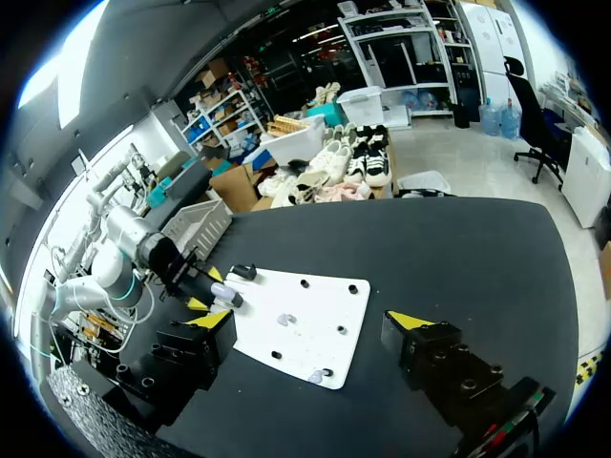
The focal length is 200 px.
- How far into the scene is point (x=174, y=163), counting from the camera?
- 110.8 inches
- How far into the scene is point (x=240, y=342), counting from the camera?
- 11.4 inches
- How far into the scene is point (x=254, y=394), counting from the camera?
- 8.9 inches
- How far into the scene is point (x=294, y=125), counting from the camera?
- 47.0 inches
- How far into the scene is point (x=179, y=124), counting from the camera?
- 143.8 inches
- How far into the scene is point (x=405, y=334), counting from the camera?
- 2.8 inches
